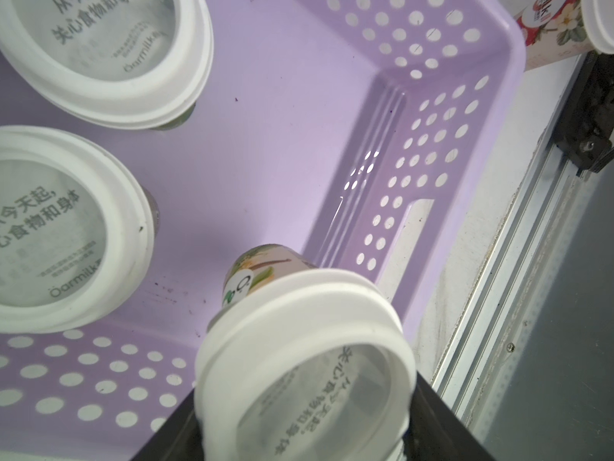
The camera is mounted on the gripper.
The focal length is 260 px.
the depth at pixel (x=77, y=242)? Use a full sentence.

From the look of it, pixel (x=77, y=242) is 9.4 centimetres from the camera.

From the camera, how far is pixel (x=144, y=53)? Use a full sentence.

Pixel (x=144, y=53) has a depth from the camera of 9.0 centimetres.

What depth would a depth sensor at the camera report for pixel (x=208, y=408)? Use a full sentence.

The distance between the lens and pixel (x=208, y=408) is 6.2 centimetres.

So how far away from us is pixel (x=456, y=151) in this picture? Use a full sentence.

From the lens, pixel (x=456, y=151) is about 15.8 centimetres away.

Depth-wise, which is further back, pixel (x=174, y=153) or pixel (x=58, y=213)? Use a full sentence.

Comparing pixel (x=58, y=213) and pixel (x=174, y=153), the more distant object is pixel (x=174, y=153).

